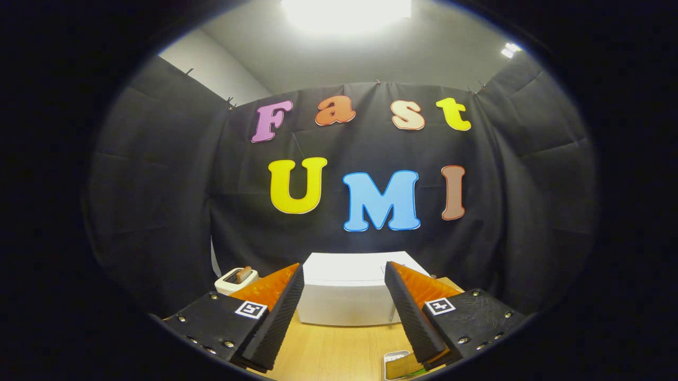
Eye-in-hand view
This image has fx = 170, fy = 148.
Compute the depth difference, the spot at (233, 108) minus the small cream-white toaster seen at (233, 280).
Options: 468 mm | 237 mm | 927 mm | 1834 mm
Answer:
468 mm
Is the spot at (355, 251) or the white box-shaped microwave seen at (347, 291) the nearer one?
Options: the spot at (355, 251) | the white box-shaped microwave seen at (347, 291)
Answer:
the white box-shaped microwave seen at (347, 291)
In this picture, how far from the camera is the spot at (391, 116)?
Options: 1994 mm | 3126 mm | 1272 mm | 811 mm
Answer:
811 mm
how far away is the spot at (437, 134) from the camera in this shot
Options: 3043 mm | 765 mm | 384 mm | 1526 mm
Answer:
765 mm
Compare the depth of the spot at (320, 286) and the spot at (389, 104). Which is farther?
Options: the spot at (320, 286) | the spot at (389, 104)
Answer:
the spot at (389, 104)
